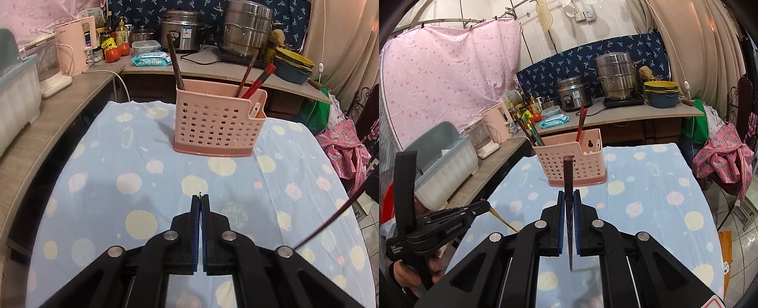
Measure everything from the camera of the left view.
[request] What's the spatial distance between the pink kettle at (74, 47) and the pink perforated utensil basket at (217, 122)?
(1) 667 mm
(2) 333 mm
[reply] 1
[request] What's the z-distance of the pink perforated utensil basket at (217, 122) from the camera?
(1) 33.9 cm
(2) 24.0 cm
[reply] 1
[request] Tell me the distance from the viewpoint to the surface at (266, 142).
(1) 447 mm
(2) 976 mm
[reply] 1
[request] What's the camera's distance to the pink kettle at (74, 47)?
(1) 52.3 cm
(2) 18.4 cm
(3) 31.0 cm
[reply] 1
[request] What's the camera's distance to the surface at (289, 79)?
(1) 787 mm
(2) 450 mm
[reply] 1
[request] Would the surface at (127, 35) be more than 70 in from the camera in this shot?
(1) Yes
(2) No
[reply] 2
